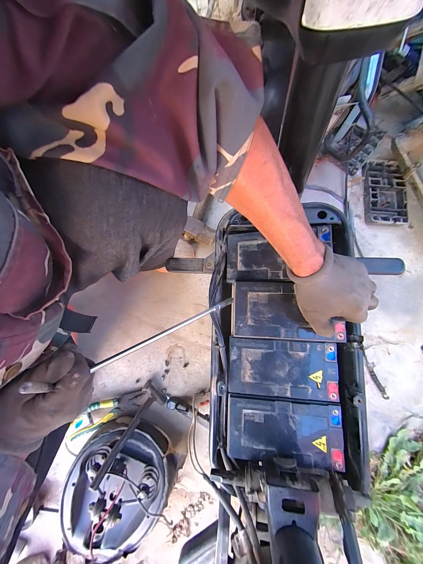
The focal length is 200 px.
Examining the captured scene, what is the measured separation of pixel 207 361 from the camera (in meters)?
0.564

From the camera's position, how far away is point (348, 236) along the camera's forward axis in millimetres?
365

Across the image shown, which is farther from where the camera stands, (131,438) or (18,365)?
(131,438)

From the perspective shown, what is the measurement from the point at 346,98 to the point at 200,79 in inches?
20.37

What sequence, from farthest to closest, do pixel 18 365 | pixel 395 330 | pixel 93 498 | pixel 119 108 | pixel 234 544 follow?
pixel 395 330 > pixel 93 498 > pixel 234 544 > pixel 18 365 > pixel 119 108

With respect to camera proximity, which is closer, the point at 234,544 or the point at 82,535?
the point at 234,544

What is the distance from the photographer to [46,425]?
22.0 cm

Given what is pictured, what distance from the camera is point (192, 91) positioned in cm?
14.7

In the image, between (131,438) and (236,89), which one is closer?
(236,89)

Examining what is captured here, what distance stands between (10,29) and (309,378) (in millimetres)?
454

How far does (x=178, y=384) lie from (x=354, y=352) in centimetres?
43.0

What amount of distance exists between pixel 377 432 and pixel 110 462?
668 mm

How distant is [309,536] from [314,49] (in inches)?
20.21

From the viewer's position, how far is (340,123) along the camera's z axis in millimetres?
536

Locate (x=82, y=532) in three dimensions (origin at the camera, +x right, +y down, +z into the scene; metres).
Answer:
(-0.282, 0.545, 0.435)

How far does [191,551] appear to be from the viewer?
1.224ft

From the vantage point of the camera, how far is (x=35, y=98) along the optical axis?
4.29 inches

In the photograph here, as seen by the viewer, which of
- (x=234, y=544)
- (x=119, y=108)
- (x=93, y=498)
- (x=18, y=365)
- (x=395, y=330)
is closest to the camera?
(x=119, y=108)

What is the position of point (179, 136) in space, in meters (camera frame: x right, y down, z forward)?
(-0.026, -0.117, 0.161)

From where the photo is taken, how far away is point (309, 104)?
0.653 ft

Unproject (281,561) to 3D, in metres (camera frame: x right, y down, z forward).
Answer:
(0.083, 0.330, 0.236)

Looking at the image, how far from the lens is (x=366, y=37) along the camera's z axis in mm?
136
